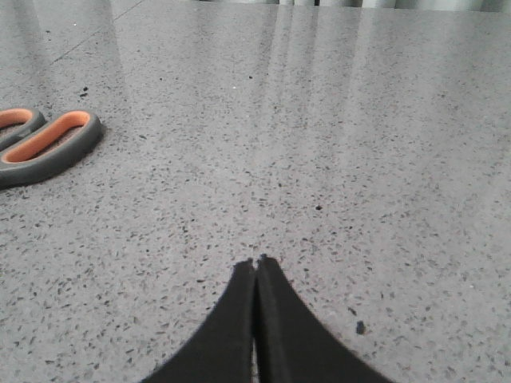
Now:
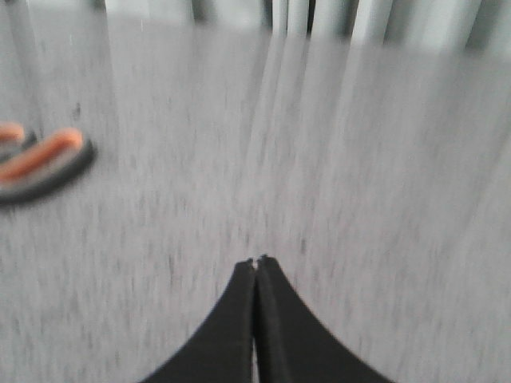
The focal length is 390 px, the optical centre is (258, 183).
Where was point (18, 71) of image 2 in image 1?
[25, 60]
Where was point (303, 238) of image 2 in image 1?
[320, 205]
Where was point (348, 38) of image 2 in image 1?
[358, 6]
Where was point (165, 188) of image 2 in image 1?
[176, 163]
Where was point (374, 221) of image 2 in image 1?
[394, 184]
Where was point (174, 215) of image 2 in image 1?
[186, 188]
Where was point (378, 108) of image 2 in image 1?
[394, 72]
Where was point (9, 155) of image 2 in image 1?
[19, 137]
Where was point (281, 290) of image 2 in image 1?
on the gripper
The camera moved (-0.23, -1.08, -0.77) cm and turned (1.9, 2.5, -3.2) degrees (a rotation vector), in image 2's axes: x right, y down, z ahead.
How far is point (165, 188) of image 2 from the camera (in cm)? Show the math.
Same point in image 1: (176, 163)
Lens distortion: small
Corrected for the turn = (176, 163) rotated by (-1.9, -2.5, 3.2) degrees = (159, 171)
Parallax in y = 171 - 188 = -17 px
Pixels from centre = 171 - 183 = -12 px
Depth = (focal length × move down - pixels from centre × move ahead) / parallax = (390 × (-1.08) - (-12) × (-0.77)) / (-17) = (-421.2 - 9.24) / (-17) = -430.44 / (-17) = 25.3 cm
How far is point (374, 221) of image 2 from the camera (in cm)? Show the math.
Same point in image 1: (394, 184)
Lens distortion: small
Corrected for the turn = (394, 184) rotated by (-1.9, -2.5, 3.2) degrees = (375, 204)
Parallax in y = 204 - 221 = -17 px
Pixels from centre = 204 - 183 = 21 px
Depth = (focal length × move down - pixels from centre × move ahead) / parallax = (390 × (-1.08) - 21 × (-0.77)) / (-17) = (-421.2 - (-16.17)) / (-17) = -405.03 / (-17) = 23.8 cm
